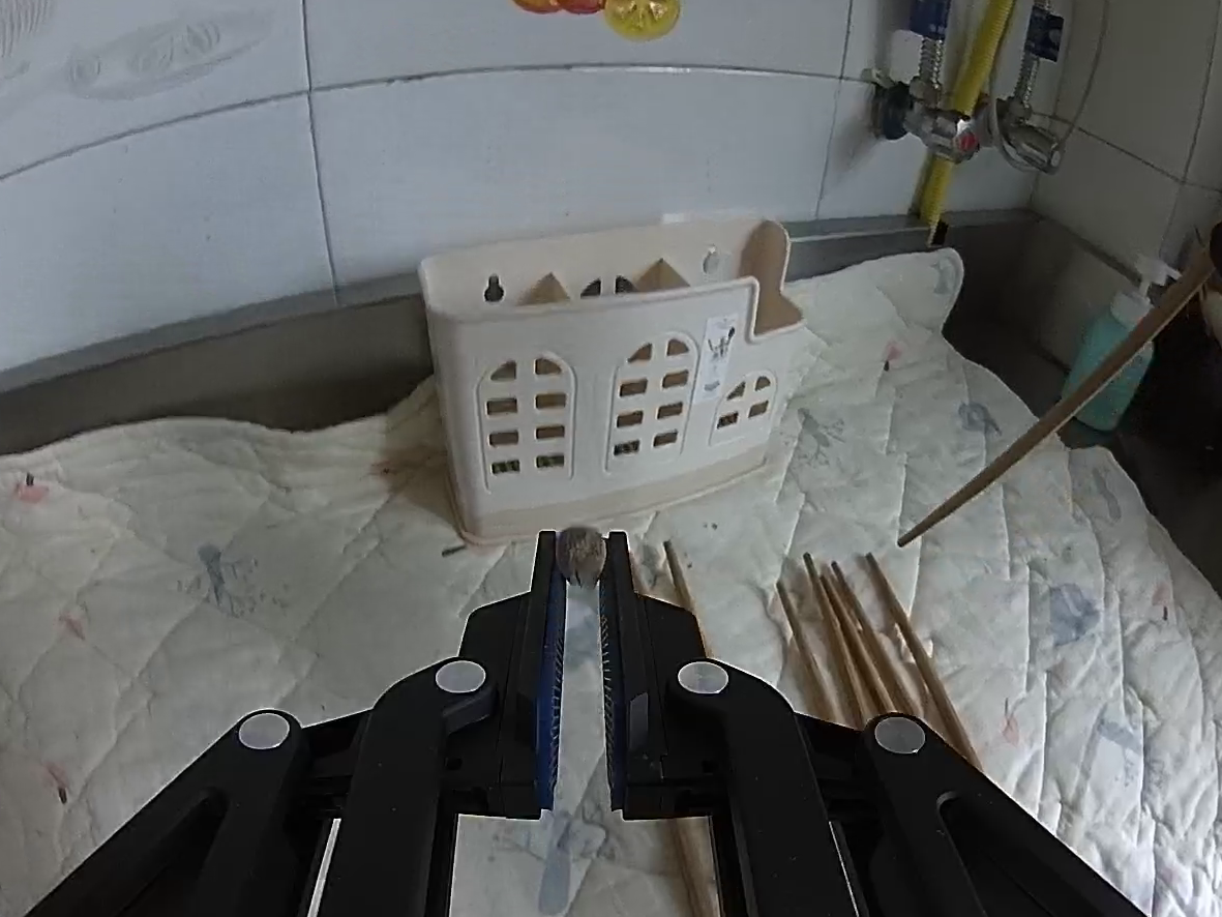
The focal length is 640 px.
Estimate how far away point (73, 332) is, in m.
0.27
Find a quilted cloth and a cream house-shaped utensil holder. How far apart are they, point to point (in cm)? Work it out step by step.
Quilted cloth: pixel (164, 578), depth ≈ 29.0 cm
Cream house-shaped utensil holder: pixel (612, 372), depth ≈ 28.8 cm
Gap in the image plane ≈ 27.3 cm
Depth gap = 29.0 − 28.8 = 0.2 cm
Total distance = √(gap in the image plane² + depth gap²) = √(27.3² + 0.2²) = 27.3 cm
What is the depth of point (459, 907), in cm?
18.2
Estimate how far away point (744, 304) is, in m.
0.29
